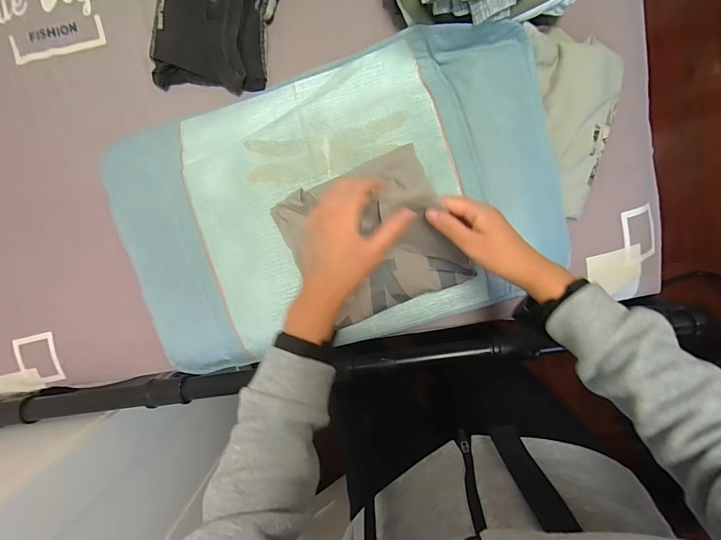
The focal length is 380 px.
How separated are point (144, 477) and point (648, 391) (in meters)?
0.764

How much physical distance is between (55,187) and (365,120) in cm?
58.0

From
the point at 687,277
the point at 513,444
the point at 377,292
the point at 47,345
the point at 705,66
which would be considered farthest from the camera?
the point at 687,277

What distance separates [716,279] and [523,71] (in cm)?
125.6

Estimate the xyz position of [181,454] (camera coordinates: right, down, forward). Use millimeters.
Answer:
(-345, 356, 727)

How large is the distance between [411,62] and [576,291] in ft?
1.483

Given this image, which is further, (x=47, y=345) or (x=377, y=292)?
(x=47, y=345)

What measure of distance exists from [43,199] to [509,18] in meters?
0.840

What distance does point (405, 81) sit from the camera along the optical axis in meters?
0.612

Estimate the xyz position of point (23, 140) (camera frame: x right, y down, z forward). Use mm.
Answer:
(-608, -234, 678)

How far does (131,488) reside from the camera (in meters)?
0.645

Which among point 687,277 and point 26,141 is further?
point 687,277

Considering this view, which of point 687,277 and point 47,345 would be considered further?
point 687,277

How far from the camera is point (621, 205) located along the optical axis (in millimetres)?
627

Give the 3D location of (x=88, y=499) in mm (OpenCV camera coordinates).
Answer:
(-419, 355, 580)

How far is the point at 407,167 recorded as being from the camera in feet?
1.850

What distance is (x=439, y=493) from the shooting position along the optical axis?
1.308 feet

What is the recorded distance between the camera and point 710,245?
1.303m

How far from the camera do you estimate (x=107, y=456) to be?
621 mm

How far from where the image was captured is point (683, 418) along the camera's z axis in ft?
0.996

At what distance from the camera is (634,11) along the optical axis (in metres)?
0.621

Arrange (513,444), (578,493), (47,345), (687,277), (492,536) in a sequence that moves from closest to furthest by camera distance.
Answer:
1. (492,536)
2. (578,493)
3. (513,444)
4. (47,345)
5. (687,277)

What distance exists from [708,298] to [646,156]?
38.11 inches
